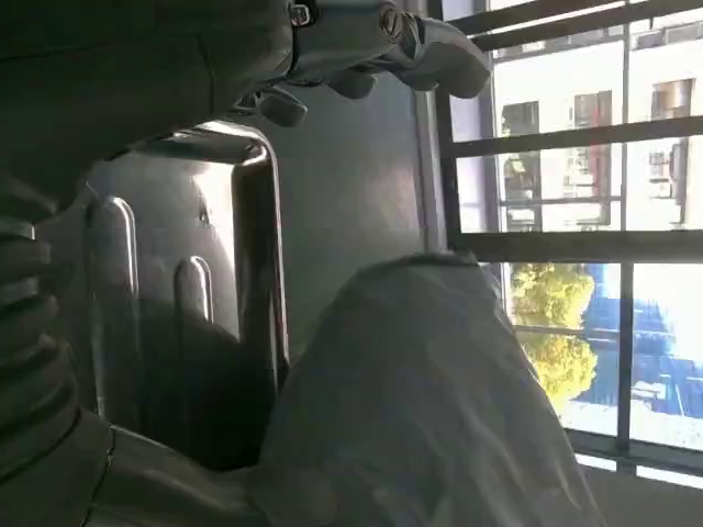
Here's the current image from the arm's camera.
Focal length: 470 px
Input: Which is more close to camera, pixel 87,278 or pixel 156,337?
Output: Pixel 87,278
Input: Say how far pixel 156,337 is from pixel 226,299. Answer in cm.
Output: Approximately 4.2 centimeters
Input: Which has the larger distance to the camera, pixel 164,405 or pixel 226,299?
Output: Pixel 226,299
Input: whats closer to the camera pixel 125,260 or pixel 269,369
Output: Pixel 125,260
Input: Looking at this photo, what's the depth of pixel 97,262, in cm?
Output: Approximately 17.2 centimeters
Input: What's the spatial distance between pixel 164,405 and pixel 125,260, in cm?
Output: Approximately 6.4 centimeters
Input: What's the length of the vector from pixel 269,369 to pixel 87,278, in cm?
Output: Approximately 10.8 centimeters
